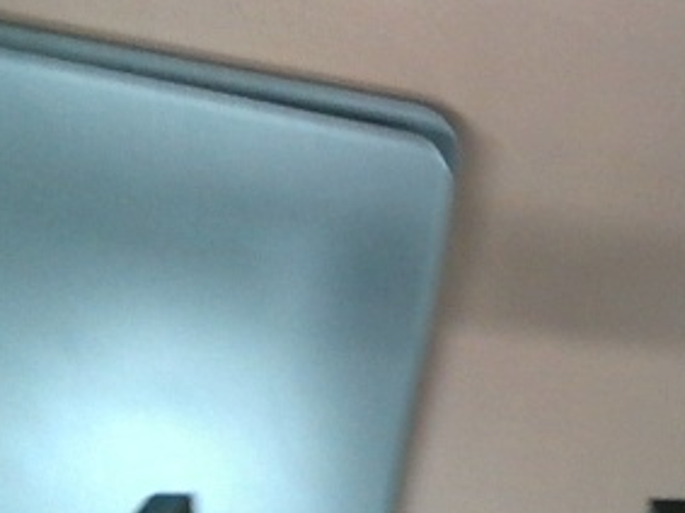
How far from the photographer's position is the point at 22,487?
319mm

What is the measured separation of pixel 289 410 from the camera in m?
0.279

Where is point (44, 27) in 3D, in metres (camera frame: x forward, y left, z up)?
(0.234, 0.070, 0.055)

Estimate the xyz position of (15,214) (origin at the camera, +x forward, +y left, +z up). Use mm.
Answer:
(256, 83, 11)

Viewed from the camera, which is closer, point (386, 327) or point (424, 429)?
point (386, 327)

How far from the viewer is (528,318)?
10.12 inches

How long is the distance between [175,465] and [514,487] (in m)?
0.104

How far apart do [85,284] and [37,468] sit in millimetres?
79

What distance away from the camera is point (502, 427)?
281 millimetres

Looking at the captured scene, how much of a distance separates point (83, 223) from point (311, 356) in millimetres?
69

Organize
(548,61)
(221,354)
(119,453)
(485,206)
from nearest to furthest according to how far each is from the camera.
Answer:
(548,61)
(485,206)
(221,354)
(119,453)

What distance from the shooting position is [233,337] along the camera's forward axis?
267mm

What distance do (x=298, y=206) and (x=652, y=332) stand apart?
0.336ft

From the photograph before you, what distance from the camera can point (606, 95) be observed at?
216mm

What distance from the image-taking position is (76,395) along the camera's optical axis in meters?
0.290

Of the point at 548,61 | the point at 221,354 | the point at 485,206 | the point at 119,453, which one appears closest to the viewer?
the point at 548,61

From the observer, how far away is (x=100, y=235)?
0.255 meters

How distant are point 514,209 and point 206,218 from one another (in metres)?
0.078

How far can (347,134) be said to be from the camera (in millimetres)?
225

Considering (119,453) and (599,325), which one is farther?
(119,453)

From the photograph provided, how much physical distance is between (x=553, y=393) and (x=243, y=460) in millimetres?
95

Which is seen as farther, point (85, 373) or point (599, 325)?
point (85, 373)

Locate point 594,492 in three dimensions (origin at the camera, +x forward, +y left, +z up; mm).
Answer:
(290, -79, -74)
